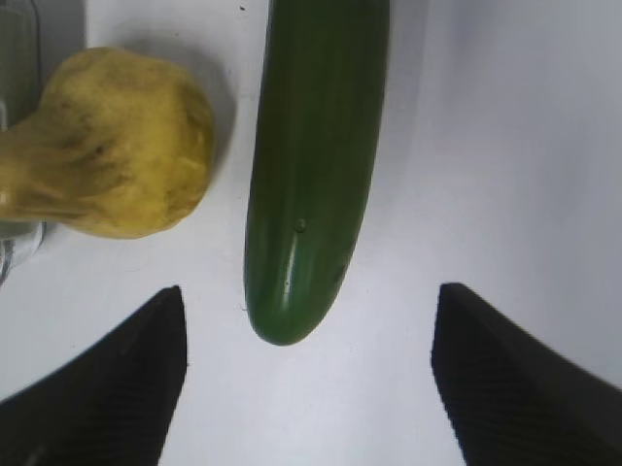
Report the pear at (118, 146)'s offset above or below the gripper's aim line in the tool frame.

Up: 2.8cm

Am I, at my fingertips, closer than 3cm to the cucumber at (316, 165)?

No

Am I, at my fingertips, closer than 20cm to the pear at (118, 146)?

Yes

